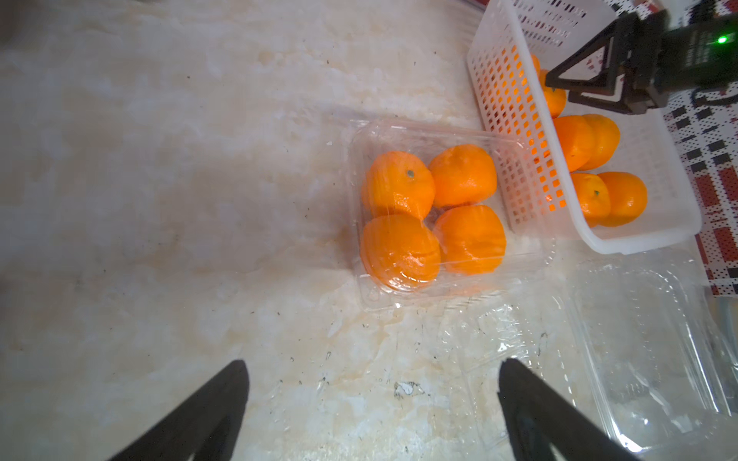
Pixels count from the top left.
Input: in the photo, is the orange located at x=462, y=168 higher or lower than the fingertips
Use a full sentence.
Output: The orange located at x=462, y=168 is higher in the photo.
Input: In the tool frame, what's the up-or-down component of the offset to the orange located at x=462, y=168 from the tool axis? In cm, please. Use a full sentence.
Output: Relative to where the jaws point in the wrist view, the orange located at x=462, y=168 is 2.0 cm up.
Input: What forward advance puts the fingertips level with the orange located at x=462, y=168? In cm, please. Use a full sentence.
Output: The forward offset of the orange located at x=462, y=168 from the gripper's fingertips along the gripper's axis is 19.4 cm.
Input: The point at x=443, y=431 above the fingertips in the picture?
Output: No.
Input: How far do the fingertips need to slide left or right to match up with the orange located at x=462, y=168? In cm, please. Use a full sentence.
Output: The arm's lateral step to align the jaws with the orange located at x=462, y=168 is 9.0 cm right.
